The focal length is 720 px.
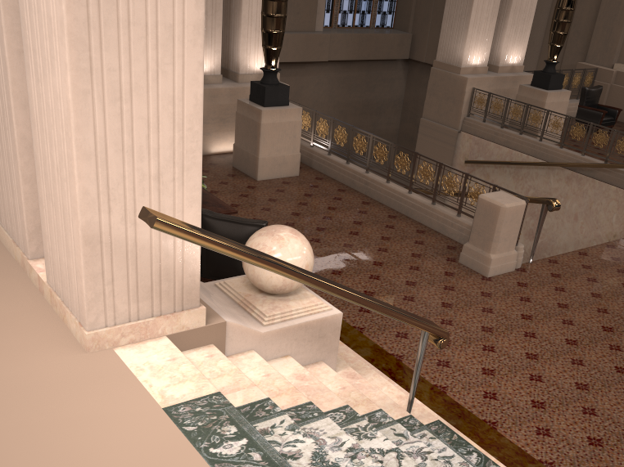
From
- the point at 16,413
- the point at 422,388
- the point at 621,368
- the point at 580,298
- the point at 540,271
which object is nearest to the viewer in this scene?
the point at 16,413

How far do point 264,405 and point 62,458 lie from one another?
3.79ft

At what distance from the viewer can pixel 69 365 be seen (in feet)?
12.6

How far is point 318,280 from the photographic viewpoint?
12.8 feet

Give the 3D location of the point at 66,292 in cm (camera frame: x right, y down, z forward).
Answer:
(-142, 34, 415)

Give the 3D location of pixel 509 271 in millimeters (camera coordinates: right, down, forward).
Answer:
(2204, 432, 8092)

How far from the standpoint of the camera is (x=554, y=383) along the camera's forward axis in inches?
235

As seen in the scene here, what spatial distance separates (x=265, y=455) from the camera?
3.28 metres

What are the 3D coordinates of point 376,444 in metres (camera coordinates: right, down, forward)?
(0.37, 1.22, 4.06)

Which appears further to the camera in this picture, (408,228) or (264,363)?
(408,228)

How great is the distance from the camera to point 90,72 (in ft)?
11.5

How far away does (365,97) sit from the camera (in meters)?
22.2

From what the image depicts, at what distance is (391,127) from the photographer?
76.2 feet

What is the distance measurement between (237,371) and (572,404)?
3.00 metres

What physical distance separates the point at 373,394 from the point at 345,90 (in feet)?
57.3

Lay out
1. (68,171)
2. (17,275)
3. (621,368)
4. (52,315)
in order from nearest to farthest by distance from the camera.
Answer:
(68,171) → (52,315) → (17,275) → (621,368)

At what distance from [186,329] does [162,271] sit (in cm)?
43

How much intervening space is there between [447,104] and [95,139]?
37.8 feet

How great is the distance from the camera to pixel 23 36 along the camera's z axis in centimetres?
393

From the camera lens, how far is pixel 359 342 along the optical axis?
6.31 metres

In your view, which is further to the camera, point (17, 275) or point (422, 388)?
point (422, 388)

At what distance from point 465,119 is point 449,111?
376 mm
